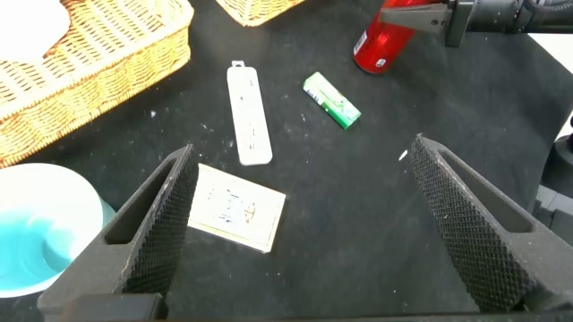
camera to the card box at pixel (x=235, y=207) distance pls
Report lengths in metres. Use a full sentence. Measured from the camera, the card box at pixel (x=235, y=207) is 0.287 m away.
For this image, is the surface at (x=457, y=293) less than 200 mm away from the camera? No.
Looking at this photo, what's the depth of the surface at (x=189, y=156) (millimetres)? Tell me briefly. The depth of the surface at (x=189, y=156) is 109 mm.
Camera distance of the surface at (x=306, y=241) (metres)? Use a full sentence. The surface at (x=306, y=241) appears at a camera distance of 0.311 m.
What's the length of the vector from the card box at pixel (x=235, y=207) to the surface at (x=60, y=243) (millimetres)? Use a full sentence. The segment joining the card box at pixel (x=235, y=207) and the surface at (x=60, y=243) has a length of 153 mm.
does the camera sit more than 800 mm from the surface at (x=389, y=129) No.
